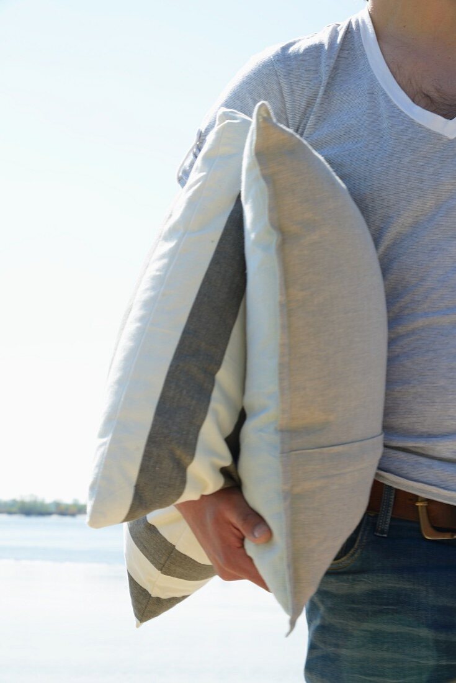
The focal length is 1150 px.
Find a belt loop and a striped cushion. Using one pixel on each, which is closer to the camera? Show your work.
Belt loop: at (385, 510), depth ≈ 115.3 cm
Striped cushion: at (308, 361), depth ≈ 100.9 cm
Comparison: 100.9 < 115.3
Answer: striped cushion
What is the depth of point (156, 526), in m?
1.190
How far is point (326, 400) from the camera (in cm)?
101.0
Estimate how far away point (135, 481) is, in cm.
100.0
